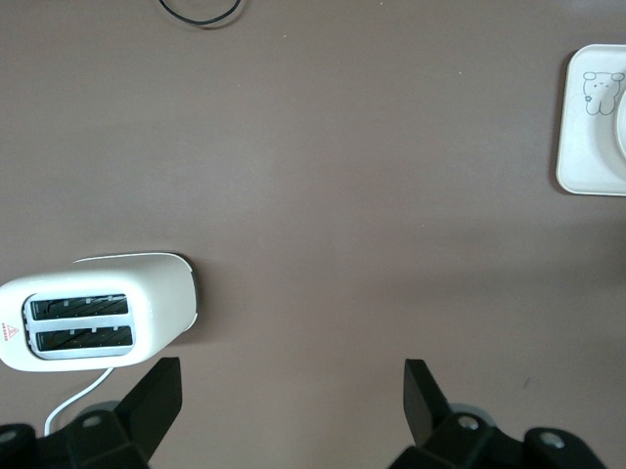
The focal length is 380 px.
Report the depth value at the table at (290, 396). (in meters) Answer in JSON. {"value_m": 0.64}
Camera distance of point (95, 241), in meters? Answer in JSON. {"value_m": 0.63}
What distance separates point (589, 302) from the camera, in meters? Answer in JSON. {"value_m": 0.60}
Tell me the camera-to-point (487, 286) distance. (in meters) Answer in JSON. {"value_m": 0.61}
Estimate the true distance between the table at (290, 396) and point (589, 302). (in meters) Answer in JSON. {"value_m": 0.51}
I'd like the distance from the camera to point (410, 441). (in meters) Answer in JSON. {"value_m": 0.64}
